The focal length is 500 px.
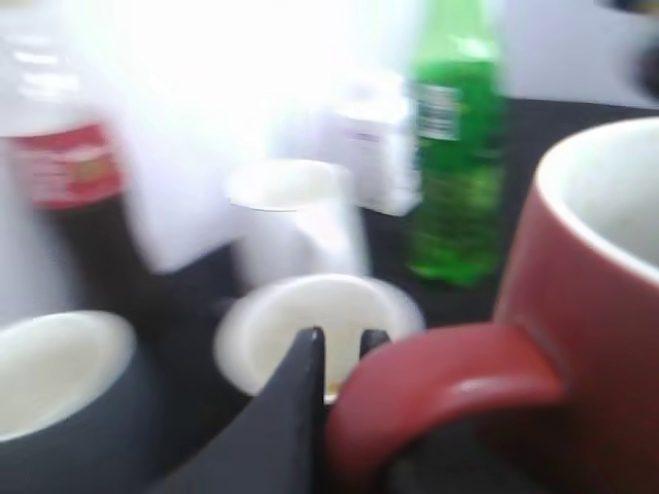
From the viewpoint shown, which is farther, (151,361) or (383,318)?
(151,361)

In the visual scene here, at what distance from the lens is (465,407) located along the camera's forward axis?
7.1 centimetres

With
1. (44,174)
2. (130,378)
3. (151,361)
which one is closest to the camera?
(130,378)

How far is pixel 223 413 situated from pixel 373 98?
28.9 cm

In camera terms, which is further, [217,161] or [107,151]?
[217,161]

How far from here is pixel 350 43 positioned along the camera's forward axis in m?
0.535

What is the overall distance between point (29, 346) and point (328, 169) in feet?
0.711

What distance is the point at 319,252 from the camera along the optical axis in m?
0.312

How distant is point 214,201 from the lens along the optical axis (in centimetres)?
44.9

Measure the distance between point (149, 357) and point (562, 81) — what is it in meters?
0.680

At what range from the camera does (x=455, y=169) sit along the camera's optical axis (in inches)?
12.66

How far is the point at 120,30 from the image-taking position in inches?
13.98

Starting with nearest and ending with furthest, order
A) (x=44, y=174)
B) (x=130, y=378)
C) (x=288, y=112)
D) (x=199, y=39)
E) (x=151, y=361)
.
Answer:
1. (x=130, y=378)
2. (x=44, y=174)
3. (x=151, y=361)
4. (x=199, y=39)
5. (x=288, y=112)

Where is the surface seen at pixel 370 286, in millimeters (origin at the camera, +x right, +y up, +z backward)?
(19, -27, -238)

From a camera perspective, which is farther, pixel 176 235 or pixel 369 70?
pixel 369 70

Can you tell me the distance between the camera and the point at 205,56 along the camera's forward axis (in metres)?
0.410

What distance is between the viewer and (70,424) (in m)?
0.193

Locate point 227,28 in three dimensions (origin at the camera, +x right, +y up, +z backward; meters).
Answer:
(-0.085, 0.166, -0.420)

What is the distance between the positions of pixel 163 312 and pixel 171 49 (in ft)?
0.646

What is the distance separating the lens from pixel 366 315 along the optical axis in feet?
0.805

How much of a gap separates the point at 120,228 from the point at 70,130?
68 millimetres

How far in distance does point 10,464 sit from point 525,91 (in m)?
0.789

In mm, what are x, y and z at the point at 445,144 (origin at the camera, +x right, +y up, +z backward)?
(72, 53, -315)
